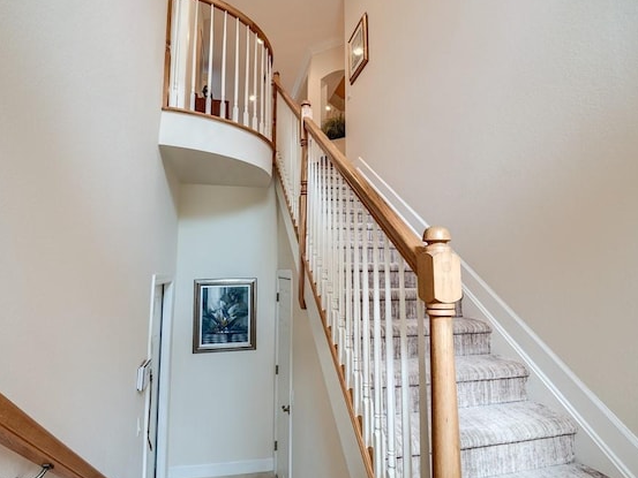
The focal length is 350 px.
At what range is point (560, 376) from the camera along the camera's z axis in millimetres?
1697

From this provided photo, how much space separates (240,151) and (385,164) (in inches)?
59.7

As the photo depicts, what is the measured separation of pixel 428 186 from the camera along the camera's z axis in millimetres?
2847

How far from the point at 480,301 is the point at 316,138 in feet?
4.70

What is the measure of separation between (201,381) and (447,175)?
10.4 feet

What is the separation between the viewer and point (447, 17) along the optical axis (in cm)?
259

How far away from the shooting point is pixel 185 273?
3.73 metres

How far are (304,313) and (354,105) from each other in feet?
9.76

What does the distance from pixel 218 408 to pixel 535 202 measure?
353 cm

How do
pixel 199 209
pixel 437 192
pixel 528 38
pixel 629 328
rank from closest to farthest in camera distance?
pixel 629 328 < pixel 528 38 < pixel 437 192 < pixel 199 209

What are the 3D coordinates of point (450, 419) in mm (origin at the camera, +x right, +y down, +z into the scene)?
(307, 422, 846)

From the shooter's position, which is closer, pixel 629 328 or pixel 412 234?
pixel 412 234

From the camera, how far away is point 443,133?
2.64 m

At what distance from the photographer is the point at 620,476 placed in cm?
141

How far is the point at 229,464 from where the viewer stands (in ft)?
12.3

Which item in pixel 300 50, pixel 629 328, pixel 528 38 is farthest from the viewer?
pixel 300 50

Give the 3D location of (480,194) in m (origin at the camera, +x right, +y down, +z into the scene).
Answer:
(1.03, -0.29, 2.25)

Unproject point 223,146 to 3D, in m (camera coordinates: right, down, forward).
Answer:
(-0.76, -0.74, 2.75)

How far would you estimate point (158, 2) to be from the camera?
7.36 ft

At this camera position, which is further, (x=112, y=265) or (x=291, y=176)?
(x=291, y=176)

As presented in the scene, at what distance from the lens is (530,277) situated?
6.16 ft

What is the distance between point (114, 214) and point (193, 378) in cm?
270

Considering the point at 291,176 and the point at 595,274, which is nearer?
the point at 595,274
